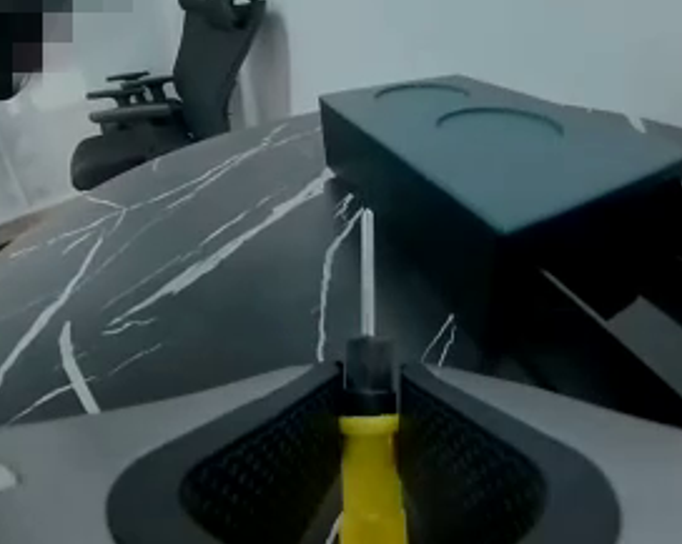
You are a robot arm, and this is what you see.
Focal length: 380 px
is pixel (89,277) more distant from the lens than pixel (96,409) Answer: yes
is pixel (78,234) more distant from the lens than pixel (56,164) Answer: no
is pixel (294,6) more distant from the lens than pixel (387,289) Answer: yes
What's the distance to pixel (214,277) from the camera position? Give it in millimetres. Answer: 230 millimeters
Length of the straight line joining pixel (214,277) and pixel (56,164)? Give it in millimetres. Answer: 2402 millimeters
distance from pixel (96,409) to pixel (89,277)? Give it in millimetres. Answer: 109 millimeters
